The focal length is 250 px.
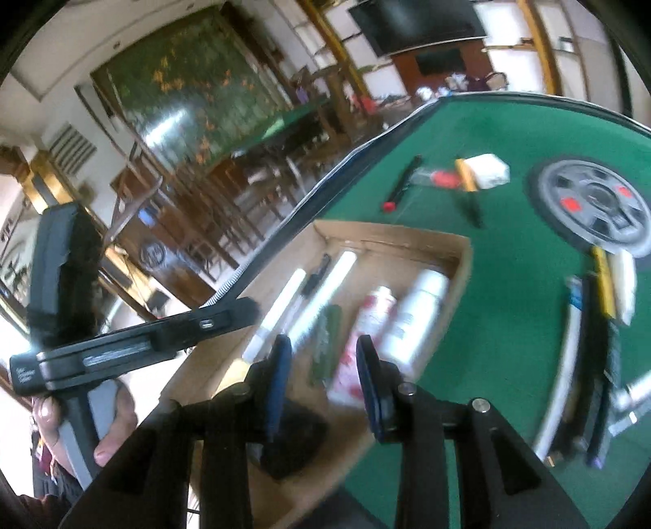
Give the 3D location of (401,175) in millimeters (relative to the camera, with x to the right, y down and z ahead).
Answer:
(126, -164, 372)

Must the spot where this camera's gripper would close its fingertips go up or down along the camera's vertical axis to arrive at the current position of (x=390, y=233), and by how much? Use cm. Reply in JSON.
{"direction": "up", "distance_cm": 7.9}

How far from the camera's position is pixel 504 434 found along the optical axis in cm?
4.9

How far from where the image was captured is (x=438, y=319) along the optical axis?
6.19 inches

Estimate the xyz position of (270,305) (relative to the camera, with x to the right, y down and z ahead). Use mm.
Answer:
(-65, 36, 301)

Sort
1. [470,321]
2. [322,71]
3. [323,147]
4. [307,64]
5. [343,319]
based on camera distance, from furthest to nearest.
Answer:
1. [307,64]
2. [323,147]
3. [322,71]
4. [343,319]
5. [470,321]

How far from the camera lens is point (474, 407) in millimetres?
62

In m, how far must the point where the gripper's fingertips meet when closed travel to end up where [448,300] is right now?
0.09

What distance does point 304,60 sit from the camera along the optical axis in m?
2.36

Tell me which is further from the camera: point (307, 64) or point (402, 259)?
point (307, 64)

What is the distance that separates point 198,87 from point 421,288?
3.31m

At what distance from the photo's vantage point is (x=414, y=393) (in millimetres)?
75

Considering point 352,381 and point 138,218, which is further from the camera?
point 138,218

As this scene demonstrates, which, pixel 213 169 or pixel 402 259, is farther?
pixel 213 169

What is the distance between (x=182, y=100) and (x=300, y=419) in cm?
325.8

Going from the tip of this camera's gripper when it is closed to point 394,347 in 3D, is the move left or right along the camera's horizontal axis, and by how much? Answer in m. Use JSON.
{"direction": "right", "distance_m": 0.046}

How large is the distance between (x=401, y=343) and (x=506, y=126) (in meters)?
0.48

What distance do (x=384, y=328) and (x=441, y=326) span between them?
0.154 ft

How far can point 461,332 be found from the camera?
177 millimetres

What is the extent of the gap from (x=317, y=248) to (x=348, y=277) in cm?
7.8

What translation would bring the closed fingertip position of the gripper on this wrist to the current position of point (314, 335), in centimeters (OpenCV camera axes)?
(-1.0, 1.9, 10.3)

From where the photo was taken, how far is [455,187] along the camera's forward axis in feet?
0.94

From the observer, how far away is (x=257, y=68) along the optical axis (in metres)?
2.36

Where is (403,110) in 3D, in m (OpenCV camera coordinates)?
(0.743, -1.543, 1.885)

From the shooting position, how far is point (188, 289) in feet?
2.68

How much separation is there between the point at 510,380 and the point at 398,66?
2892mm

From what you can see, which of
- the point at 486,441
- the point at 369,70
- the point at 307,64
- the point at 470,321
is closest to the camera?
the point at 486,441
